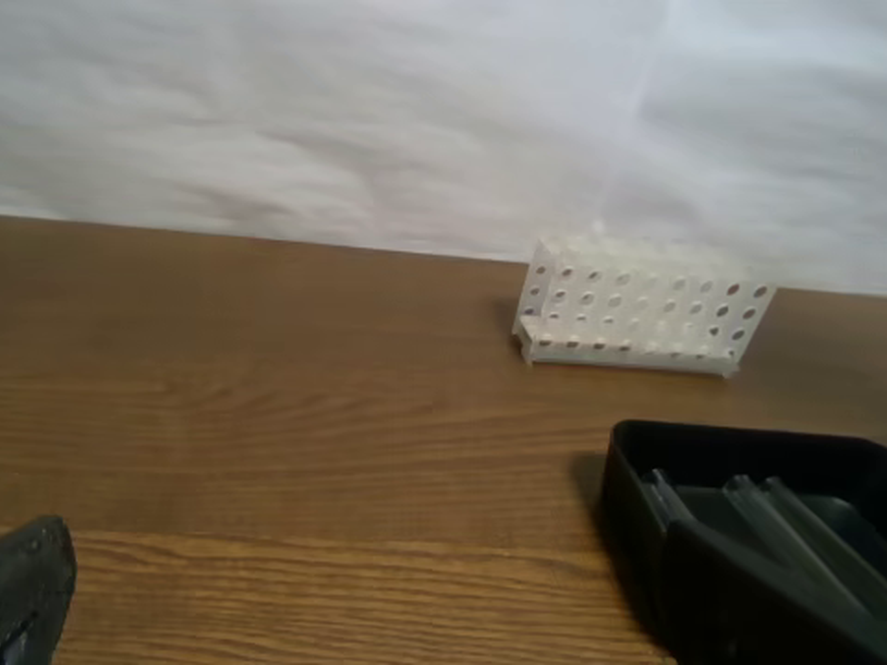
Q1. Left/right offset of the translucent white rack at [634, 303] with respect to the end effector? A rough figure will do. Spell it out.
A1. Right one hundred ninety-nine millimetres

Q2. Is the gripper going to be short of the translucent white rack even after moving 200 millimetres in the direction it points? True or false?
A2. True

